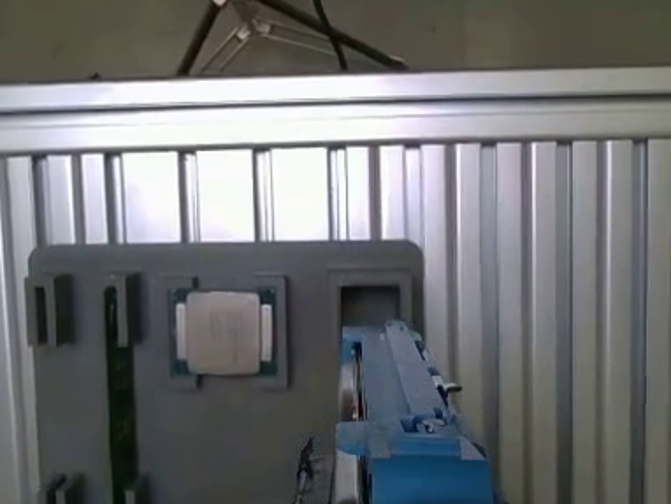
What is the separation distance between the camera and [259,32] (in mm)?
997

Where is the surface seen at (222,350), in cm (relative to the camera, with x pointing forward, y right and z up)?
(34.9, -5.7, -5.0)

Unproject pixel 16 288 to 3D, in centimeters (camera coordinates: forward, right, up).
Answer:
(36.9, -17.0, -2.0)

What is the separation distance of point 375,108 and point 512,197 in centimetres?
8.6

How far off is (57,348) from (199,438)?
88 mm

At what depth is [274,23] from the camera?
39.15 inches

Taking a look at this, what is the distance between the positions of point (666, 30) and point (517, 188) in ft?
3.166

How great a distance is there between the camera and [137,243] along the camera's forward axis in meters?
0.362

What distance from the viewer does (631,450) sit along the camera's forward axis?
0.371 meters

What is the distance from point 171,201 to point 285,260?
0.223 feet

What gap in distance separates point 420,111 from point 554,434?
7.35 inches

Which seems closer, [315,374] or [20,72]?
[315,374]

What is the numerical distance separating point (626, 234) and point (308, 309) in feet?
0.568

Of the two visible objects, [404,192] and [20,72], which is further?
[20,72]

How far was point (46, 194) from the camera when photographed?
37.0 centimetres

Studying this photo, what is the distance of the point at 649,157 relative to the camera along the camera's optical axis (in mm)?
367

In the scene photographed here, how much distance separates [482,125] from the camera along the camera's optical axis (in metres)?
0.366

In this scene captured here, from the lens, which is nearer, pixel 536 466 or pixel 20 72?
pixel 536 466

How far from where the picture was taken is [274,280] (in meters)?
0.355

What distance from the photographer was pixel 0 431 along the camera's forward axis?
1.218 ft

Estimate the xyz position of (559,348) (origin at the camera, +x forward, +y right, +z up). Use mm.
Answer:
(370, 120, -52)
